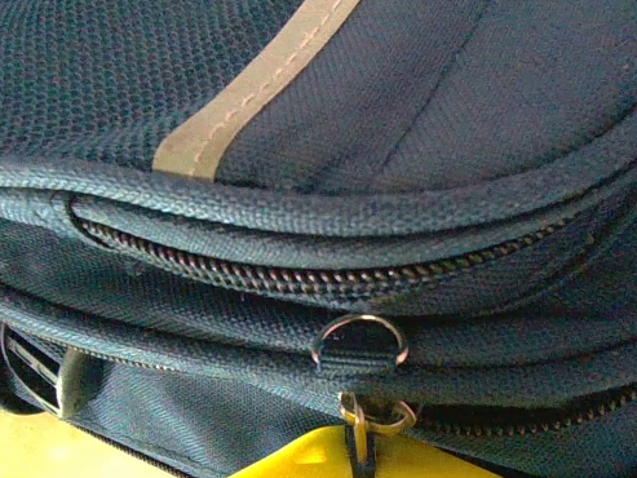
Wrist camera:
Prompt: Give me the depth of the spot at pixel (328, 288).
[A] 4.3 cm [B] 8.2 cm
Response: B

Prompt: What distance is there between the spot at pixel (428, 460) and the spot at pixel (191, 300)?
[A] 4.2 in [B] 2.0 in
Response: B

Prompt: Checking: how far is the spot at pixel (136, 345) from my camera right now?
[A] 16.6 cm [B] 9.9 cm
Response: B

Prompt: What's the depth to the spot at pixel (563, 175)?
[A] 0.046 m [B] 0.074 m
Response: B

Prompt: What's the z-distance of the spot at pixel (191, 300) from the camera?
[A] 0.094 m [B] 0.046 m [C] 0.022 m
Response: A

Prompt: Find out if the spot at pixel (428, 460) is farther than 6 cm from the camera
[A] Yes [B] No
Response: A

